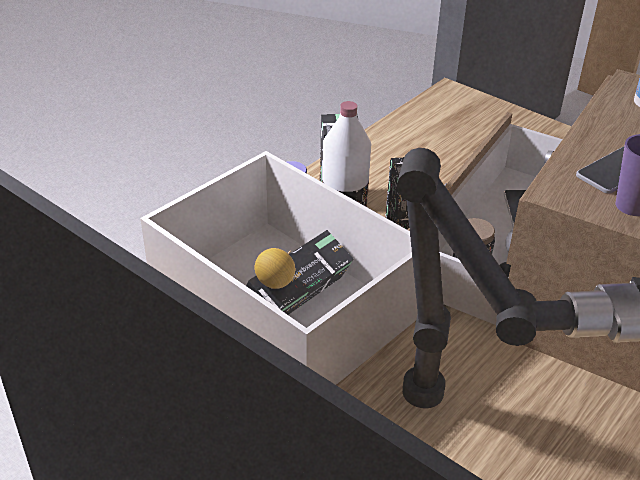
[INFO] shallower of the point at (x=486, y=143) and the point at (x=95, y=48): the point at (x=486, y=143)
[INFO] the box near (x=309, y=273) depth value: 1.51 meters
[INFO] the phone near (x=603, y=172) distance to camera: 1.38 meters
[INFO] camera-nearest of the point at (x=465, y=42) and the point at (x=300, y=313): the point at (x=300, y=313)
[INFO] camera-to-point at (x=537, y=80) distance: 3.05 meters
[INFO] distance from the phone near (x=603, y=172) to the box near (x=309, y=273): 0.52 meters
